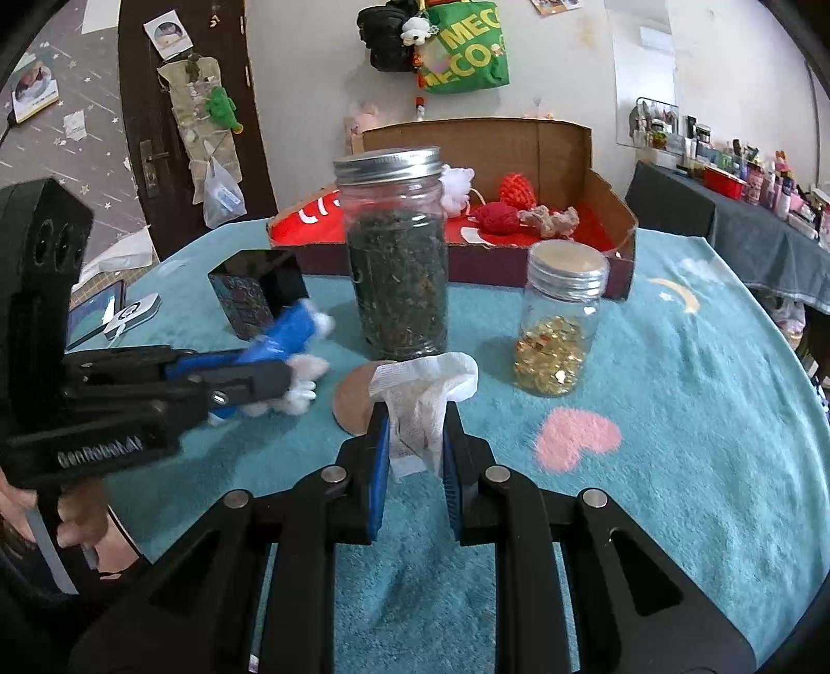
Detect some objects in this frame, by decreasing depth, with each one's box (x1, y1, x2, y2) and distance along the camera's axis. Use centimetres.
green plush toy: [205, 86, 243, 134], 100.5 cm
white plush toy: [440, 165, 475, 218], 39.4 cm
cardboard box: [268, 118, 638, 299], 38.1 cm
red yarn ball: [499, 173, 537, 210], 37.5 cm
red yarn ball: [474, 202, 521, 235], 34.4 cm
cardboard box: [208, 250, 308, 341], 19.7 cm
brown round disc: [333, 360, 395, 436], 17.3 cm
glass jar: [334, 148, 448, 361], 14.7 cm
blue tube: [212, 300, 316, 419], 14.4 cm
glass jar: [515, 240, 610, 396], 13.0 cm

